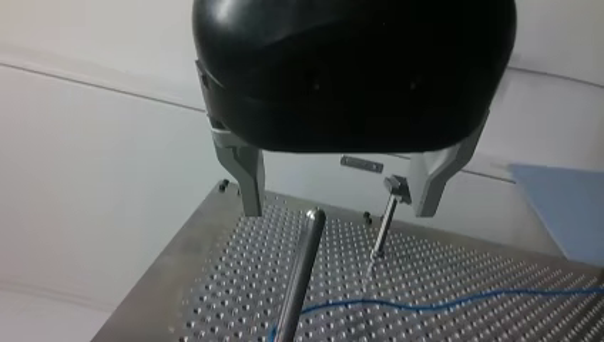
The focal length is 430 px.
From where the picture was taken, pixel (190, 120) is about 115 centimetres away.
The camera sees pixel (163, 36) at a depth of 123 centimetres.
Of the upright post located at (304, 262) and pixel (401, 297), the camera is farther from pixel (401, 297).
